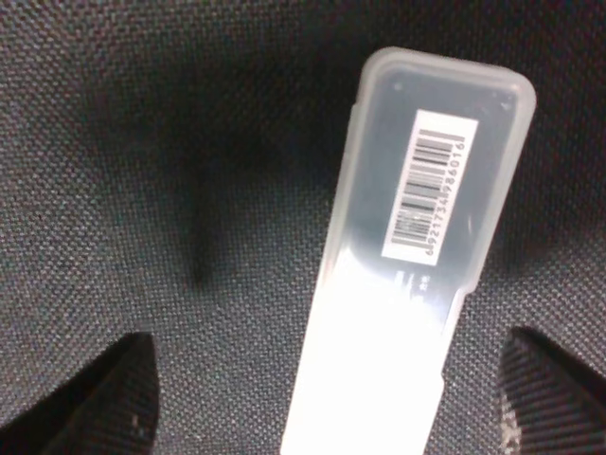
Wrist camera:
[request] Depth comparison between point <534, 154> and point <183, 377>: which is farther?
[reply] Point <183, 377>.
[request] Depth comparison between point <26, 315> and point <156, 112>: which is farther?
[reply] Point <26, 315>.
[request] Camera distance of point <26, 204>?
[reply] 144 mm.
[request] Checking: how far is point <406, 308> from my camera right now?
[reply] 139 mm.
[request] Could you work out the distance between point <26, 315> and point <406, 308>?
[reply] 101 mm.
